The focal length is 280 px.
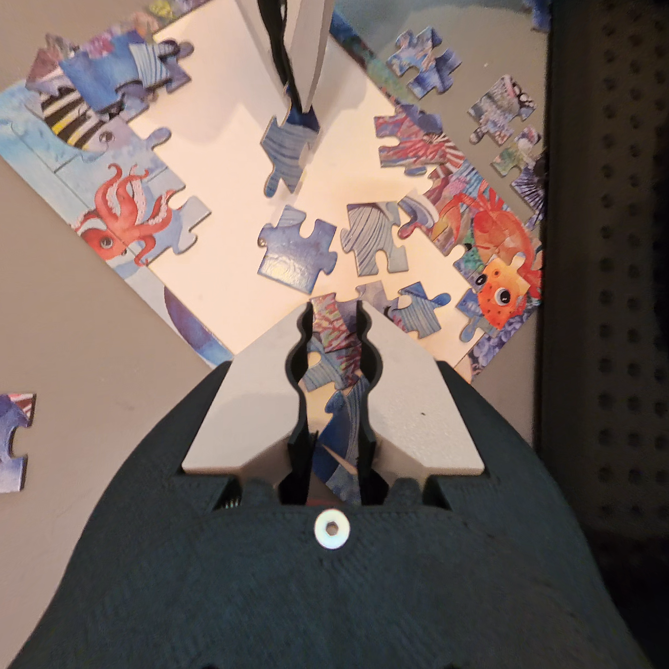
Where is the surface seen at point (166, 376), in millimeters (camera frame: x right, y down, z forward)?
(-89, 23, 149)

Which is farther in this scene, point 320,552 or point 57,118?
point 57,118

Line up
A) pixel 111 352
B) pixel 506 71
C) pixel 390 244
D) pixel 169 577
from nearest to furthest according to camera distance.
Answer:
pixel 169 577 < pixel 111 352 < pixel 390 244 < pixel 506 71

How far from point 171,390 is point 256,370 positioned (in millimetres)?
87

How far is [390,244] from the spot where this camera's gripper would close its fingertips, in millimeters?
59

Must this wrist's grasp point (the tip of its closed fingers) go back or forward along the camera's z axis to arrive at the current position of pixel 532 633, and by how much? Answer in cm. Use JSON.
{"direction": "back", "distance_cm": 11.3}

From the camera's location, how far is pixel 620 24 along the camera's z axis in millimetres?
196

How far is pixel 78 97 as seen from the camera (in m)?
0.154

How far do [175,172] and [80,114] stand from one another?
0.185 feet

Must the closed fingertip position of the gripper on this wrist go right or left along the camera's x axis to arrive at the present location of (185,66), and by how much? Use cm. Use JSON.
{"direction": "left", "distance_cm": 8.8}

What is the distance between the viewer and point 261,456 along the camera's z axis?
6.5 cm

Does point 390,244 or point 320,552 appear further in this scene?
point 390,244

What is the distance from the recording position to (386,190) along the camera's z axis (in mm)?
179

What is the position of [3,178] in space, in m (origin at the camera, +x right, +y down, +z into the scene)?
(-0.172, -0.081, 0.145)

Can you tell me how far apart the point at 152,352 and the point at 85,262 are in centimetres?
5.9

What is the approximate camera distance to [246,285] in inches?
6.31

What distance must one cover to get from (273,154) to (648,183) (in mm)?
246

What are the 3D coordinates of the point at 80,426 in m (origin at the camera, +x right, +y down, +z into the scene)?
(-0.128, 0.046, 0.141)

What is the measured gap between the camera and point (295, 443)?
2.76 inches

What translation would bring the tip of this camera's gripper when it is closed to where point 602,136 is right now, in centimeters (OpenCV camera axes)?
(17.8, -11.6, 3.4)

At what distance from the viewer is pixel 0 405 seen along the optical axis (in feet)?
0.445

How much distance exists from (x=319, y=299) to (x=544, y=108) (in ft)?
0.718

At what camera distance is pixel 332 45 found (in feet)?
0.590

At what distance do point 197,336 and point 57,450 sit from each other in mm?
85

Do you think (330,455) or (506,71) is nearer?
(330,455)

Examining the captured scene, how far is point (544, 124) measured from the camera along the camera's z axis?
0.666ft

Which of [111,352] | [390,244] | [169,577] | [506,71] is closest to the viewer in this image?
[169,577]
